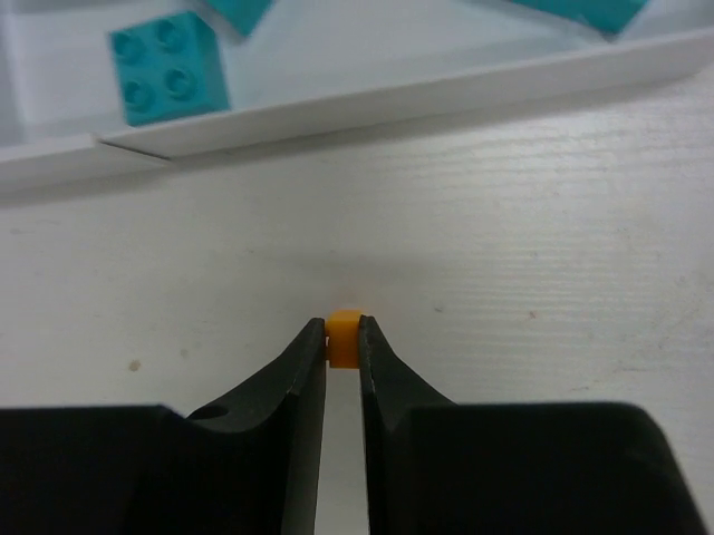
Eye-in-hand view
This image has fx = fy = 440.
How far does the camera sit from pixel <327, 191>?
About 6 inches
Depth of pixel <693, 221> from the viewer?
About 6 inches
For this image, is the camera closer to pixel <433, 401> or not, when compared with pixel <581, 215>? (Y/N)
Y
